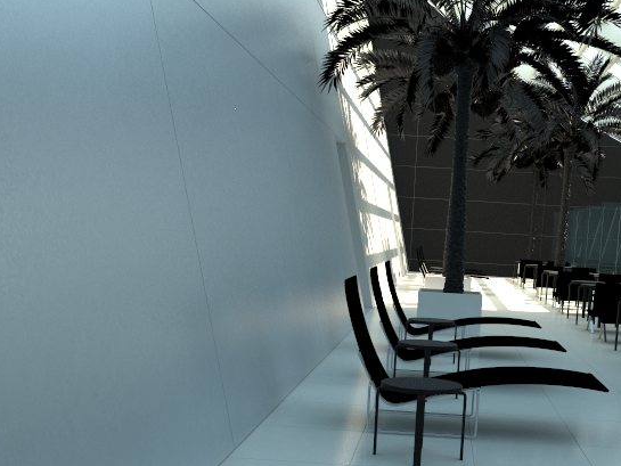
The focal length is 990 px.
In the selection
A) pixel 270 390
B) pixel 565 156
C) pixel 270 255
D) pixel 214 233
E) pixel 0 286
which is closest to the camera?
pixel 0 286

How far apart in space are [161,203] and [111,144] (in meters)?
0.78

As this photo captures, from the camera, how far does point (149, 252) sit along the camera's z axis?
18.5 ft

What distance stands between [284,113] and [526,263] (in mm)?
22101

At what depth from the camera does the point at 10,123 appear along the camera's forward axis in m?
4.15

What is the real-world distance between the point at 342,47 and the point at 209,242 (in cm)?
905

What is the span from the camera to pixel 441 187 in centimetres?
4024

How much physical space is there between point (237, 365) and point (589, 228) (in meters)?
23.2

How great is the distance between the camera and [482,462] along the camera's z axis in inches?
259

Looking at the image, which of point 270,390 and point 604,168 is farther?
point 604,168

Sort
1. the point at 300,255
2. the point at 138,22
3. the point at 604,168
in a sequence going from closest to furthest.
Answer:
the point at 138,22 < the point at 300,255 < the point at 604,168

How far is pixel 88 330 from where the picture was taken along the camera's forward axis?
450 cm

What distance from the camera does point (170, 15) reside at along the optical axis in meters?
7.22

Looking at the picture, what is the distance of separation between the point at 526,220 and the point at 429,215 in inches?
156

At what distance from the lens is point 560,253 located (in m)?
28.4

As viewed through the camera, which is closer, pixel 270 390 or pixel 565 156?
pixel 270 390

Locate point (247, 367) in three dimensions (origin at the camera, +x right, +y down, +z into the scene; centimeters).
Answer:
(-48, 102, 755)

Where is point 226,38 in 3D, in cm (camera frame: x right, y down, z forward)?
(-73, -169, 917)

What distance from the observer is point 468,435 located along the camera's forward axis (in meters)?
7.33

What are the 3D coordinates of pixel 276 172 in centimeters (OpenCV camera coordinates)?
(-35, -61, 1062)

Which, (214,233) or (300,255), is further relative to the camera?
(300,255)

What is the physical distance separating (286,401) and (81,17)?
4.31 m

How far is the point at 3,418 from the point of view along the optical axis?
11.6 feet
